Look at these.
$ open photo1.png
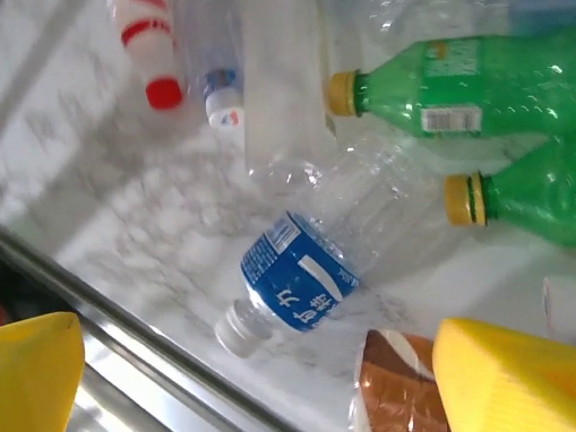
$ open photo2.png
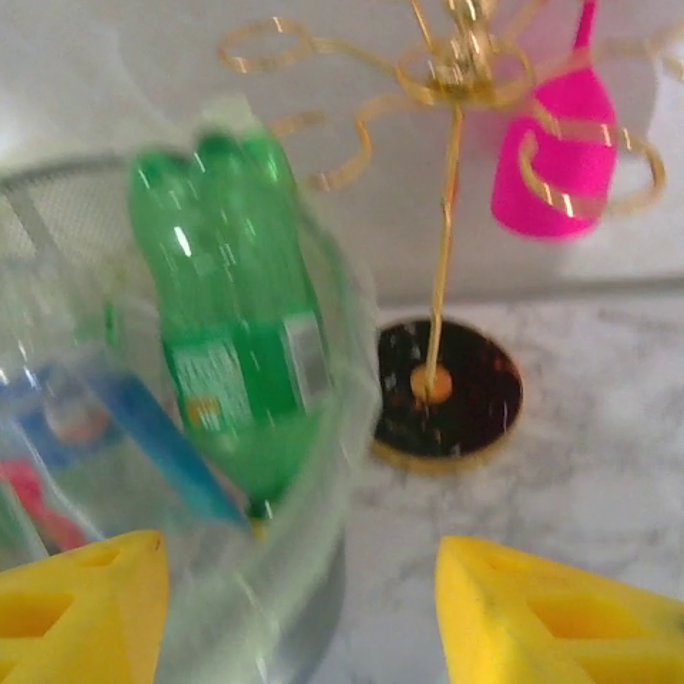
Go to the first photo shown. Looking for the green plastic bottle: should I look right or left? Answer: right
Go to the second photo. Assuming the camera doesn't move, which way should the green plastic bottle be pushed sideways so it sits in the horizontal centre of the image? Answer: right
